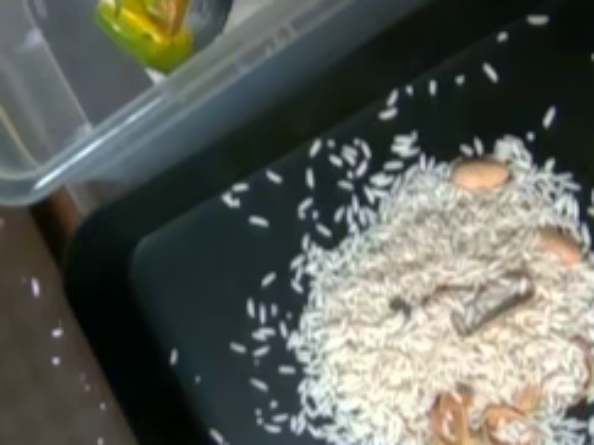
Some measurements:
Q1. The surface at (407, 402) or the surface at (194, 116): which one is nearer the camera?
1. the surface at (194, 116)
2. the surface at (407, 402)
A1. 1

